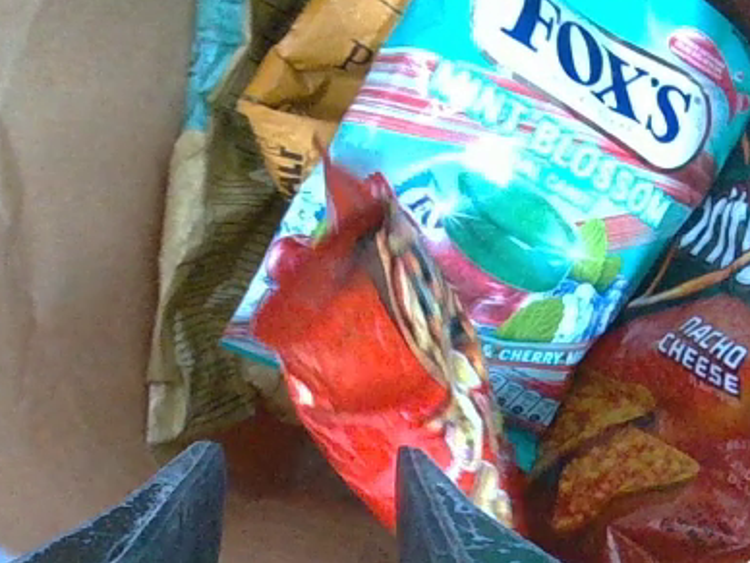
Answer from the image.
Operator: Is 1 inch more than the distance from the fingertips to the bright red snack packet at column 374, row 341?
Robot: No
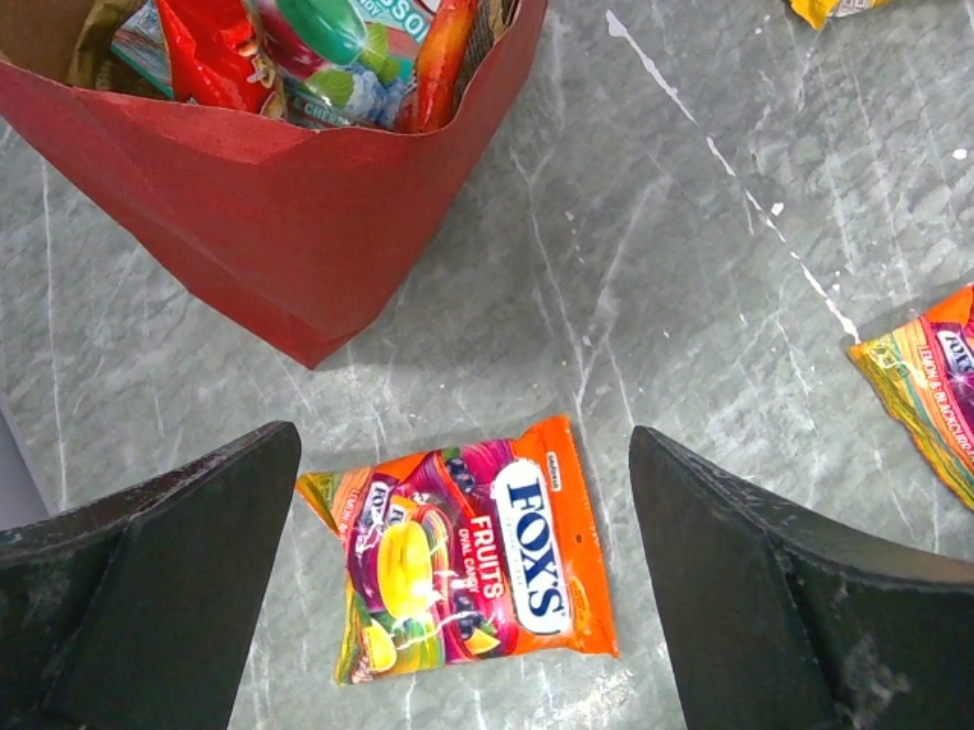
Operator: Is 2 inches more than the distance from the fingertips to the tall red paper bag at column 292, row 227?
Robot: No
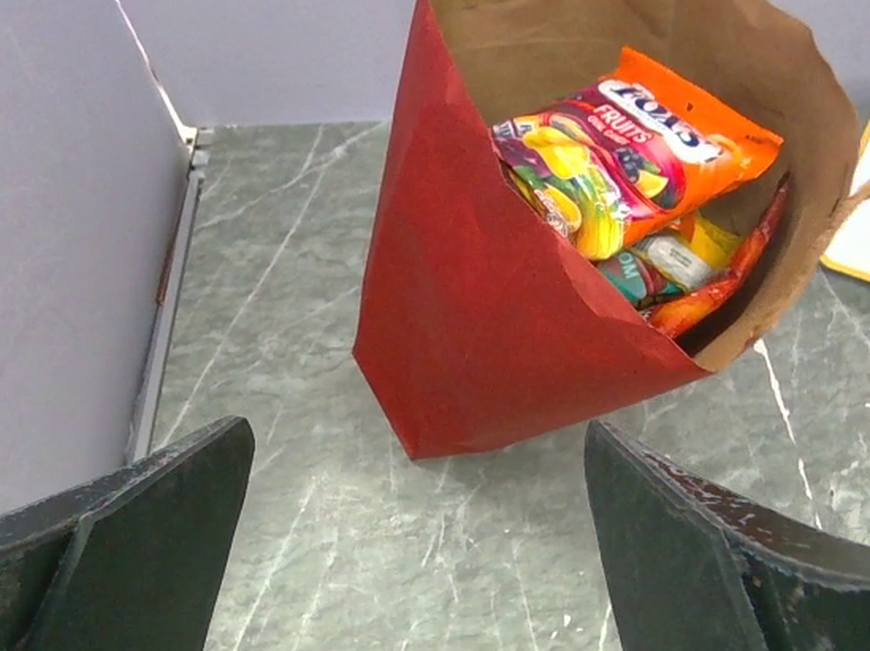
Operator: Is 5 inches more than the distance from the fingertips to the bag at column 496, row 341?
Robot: No
